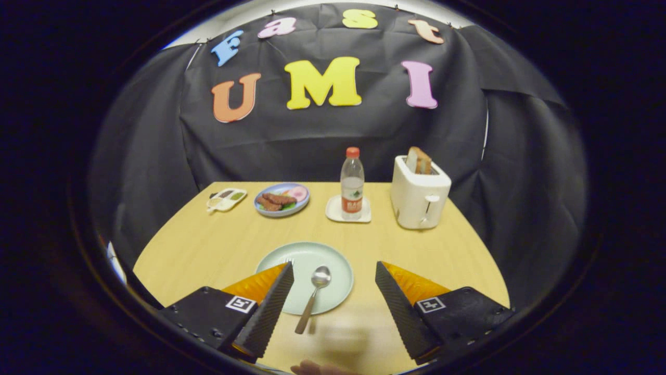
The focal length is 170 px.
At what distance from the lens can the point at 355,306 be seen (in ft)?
0.794

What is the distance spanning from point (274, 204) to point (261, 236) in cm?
14.8

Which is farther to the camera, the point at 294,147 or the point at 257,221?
the point at 294,147

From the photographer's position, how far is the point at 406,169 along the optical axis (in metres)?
0.422

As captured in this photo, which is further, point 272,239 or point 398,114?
point 398,114

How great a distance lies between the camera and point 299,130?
72.6cm

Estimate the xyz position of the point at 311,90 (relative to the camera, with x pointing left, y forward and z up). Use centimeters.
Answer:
(12.0, 63.4, 53.3)

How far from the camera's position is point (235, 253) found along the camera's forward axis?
363mm

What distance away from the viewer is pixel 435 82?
0.532 m

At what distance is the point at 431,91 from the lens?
566 millimetres

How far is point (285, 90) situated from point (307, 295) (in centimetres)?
89.3

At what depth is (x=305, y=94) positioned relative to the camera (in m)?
0.647

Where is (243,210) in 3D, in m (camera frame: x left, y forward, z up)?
(0.353, 0.556, -0.085)

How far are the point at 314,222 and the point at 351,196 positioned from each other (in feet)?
0.490

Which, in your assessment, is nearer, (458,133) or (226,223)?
(226,223)

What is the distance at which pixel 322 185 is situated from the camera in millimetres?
715

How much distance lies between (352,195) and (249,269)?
34.7 cm

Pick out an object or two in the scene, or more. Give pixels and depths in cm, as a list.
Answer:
- wooden table (207, 250): 35.6 cm
